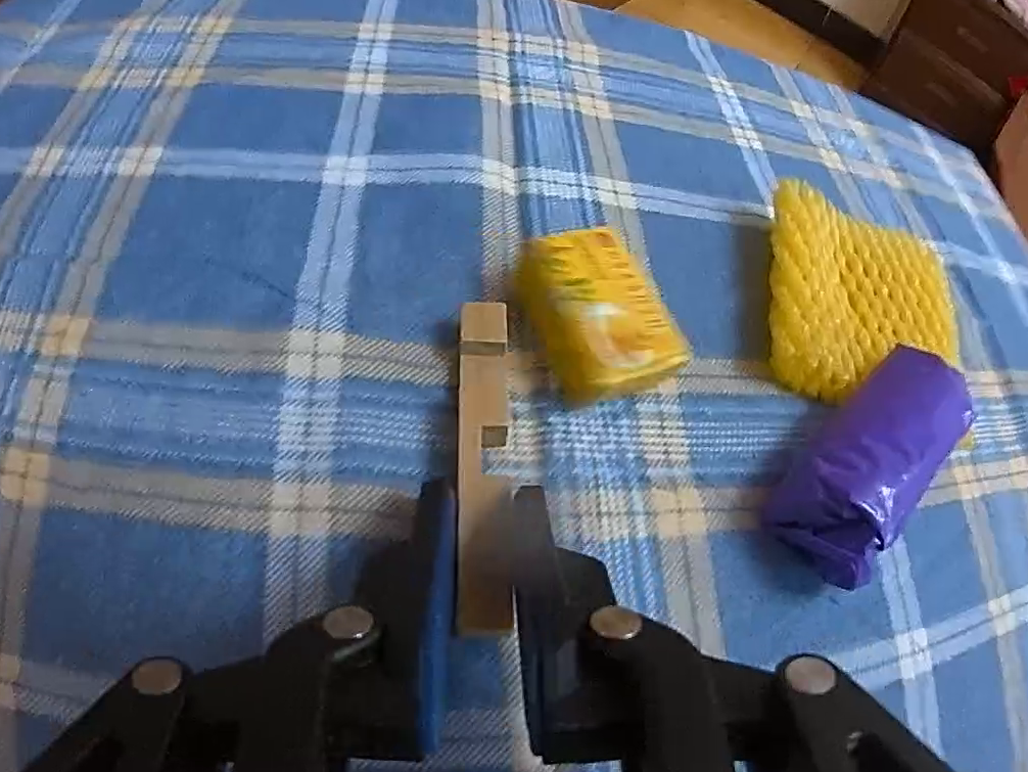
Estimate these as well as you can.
(1) Does dragging the purple wrapper rightward take it away from the middle of the image?
Solution: yes
(2) If this photo were placed immediately to the right of another photo, would the purple wrapper be closer to the join than to this photo's outer edge?
Solution: no
